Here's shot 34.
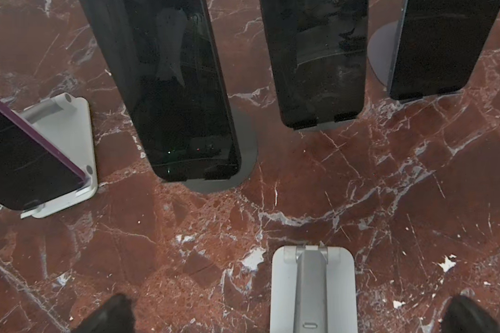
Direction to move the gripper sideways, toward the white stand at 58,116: left.
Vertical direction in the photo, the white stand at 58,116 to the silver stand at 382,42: up.
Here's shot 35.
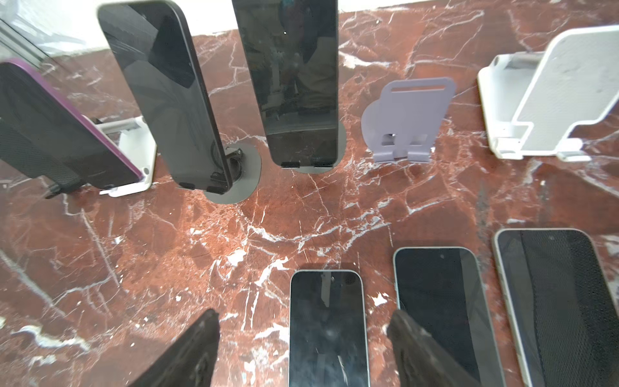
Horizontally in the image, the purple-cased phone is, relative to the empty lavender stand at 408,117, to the left.
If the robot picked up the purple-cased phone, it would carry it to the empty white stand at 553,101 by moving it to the right in the frame.
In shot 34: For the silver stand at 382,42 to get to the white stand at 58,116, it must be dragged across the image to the left.
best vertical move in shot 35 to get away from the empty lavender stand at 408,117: down
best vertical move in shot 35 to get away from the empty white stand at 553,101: down
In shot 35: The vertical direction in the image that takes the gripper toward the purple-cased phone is up.
